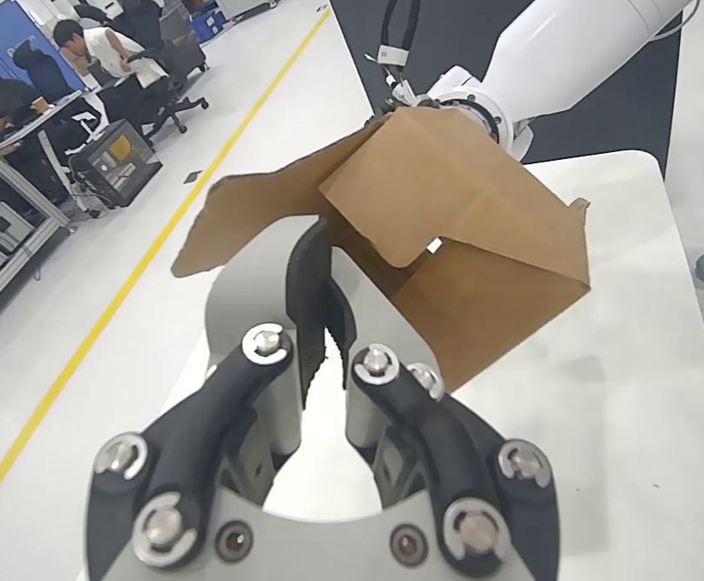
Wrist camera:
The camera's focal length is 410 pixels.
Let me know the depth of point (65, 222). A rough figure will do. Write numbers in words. Two hundred seventy-five centimetres
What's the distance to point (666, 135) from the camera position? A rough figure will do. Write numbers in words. One hundred five centimetres
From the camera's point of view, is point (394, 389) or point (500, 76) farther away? Point (500, 76)
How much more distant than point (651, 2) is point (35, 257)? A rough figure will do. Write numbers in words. Two hundred fifty centimetres
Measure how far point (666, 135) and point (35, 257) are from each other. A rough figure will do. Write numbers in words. Three hundred fifty-nine centimetres
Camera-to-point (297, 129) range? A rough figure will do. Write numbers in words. Two hundred forty-five centimetres
